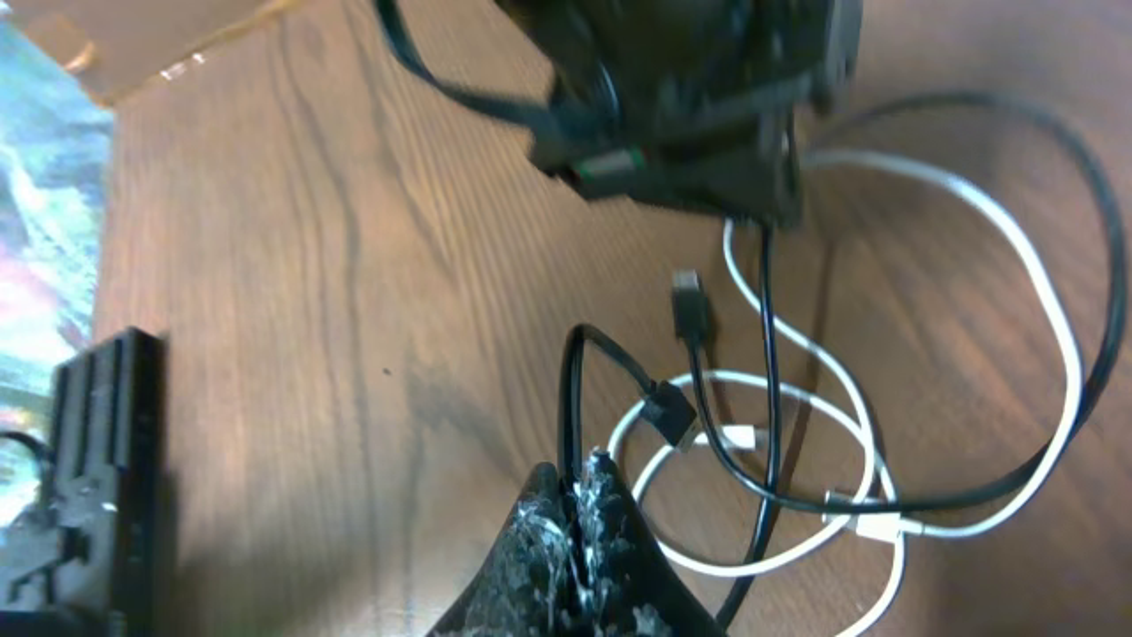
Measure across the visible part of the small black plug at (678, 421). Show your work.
Actual size ≈ 2.7 cm
Edges: (650, 393), (694, 437)
Size in pixels = √((694 - 650)² + (437 - 393)²) = 62 px
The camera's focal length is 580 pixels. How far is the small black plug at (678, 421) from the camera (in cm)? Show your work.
Depth = focal length × actual size / size in pixels = 580 × 2.7 / 62 = 25.3 cm
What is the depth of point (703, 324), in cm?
27.8
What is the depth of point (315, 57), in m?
0.512
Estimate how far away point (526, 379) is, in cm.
29.5
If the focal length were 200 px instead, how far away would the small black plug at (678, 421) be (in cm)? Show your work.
Depth = focal length × actual size / size in pixels = 200 × 2.7 / 62 = 8.7 cm
